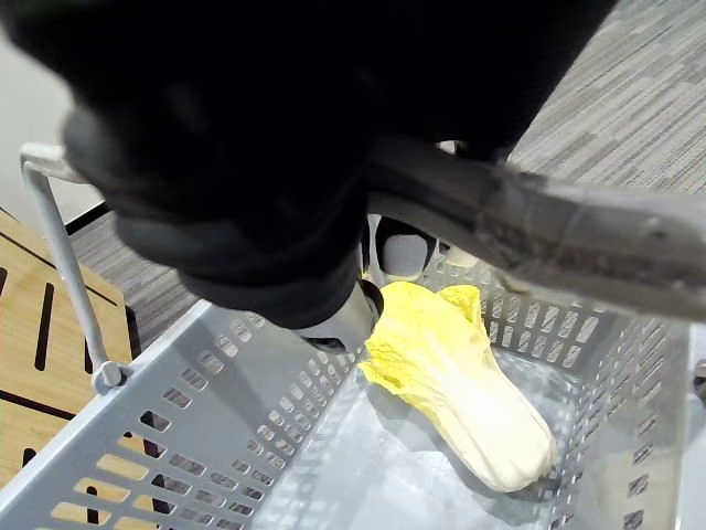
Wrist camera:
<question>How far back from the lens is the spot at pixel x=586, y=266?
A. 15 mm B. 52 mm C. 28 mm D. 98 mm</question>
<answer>B</answer>
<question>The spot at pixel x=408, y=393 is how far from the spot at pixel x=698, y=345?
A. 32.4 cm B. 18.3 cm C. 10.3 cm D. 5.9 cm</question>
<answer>B</answer>
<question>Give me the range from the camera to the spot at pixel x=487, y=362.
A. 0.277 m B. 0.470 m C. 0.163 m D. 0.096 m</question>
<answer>A</answer>
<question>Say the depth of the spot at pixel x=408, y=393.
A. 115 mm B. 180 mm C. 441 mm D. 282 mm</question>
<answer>D</answer>
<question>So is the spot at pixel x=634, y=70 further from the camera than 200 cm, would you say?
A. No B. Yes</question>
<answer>A</answer>
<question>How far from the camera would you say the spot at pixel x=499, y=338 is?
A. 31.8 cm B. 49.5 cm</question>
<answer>A</answer>
